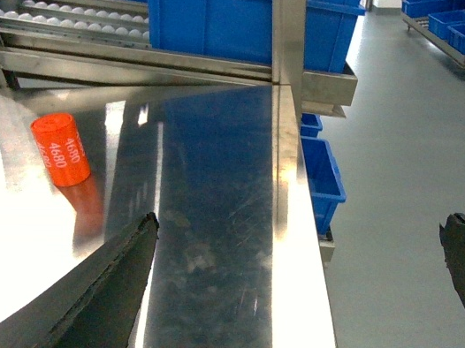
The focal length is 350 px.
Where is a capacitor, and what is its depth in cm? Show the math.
Position in the image: (61, 148)
Opposite edges: (49, 114), (73, 185)
Size in the image = sqrt((73 - 49)^2 + (185 - 114)^2) = 75 px
Physical size: about 9.4 cm
Distance = focal length * physical size / size in the image = 350 * 9.4 / 75 = 43.9 cm
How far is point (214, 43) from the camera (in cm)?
80.5
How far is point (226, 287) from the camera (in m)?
0.321
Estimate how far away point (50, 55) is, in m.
0.747
